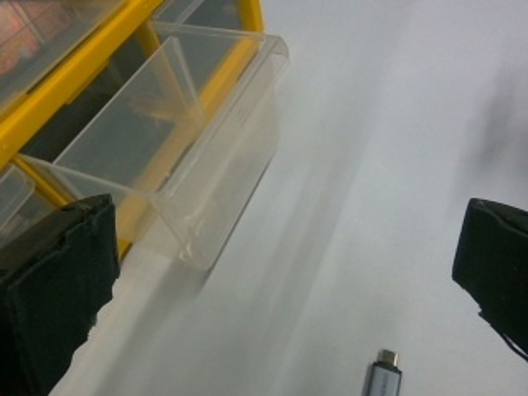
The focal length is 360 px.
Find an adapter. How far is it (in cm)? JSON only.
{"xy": [381, 377], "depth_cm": 18.2}
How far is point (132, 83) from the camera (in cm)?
20.7
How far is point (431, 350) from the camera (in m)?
0.187
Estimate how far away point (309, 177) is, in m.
0.265
